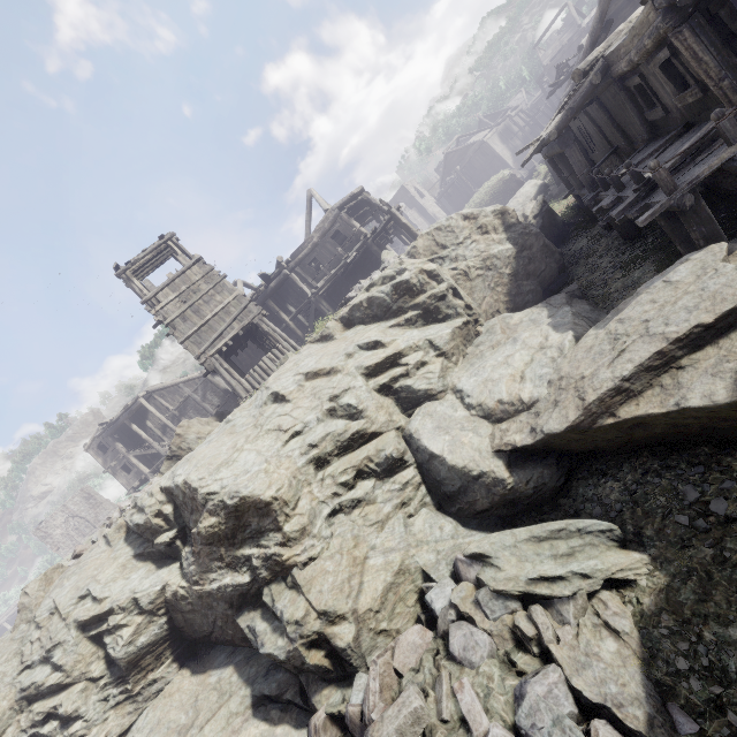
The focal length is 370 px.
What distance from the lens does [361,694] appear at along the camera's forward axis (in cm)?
643

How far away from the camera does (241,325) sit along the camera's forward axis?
17391 mm

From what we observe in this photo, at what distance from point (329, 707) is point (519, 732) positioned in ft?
12.2

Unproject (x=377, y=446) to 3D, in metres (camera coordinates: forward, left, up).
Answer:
(9.30, -0.22, -1.96)

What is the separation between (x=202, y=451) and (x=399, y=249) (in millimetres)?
53247

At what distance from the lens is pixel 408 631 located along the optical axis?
22.0 ft

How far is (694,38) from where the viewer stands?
7957 mm

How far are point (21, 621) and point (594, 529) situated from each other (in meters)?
14.4

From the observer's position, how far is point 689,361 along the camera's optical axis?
5.64 metres

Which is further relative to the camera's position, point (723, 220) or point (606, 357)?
point (723, 220)

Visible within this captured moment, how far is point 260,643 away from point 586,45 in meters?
23.7

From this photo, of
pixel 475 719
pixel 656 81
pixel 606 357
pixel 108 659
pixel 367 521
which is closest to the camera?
pixel 475 719

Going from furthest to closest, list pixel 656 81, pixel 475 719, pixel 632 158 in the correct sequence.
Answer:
pixel 632 158, pixel 656 81, pixel 475 719

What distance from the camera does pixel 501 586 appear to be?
6.17 m

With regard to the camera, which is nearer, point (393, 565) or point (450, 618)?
point (450, 618)

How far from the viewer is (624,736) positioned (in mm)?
4332

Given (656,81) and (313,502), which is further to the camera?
(656,81)

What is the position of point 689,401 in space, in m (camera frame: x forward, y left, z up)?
(5.28, -4.60, -0.47)

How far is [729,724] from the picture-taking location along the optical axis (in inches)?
155

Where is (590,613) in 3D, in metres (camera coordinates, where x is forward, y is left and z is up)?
(5.47, -3.29, -3.63)

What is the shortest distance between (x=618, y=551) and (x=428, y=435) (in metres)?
4.23

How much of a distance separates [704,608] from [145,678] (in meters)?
11.6

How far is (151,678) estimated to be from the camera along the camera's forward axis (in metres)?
9.07
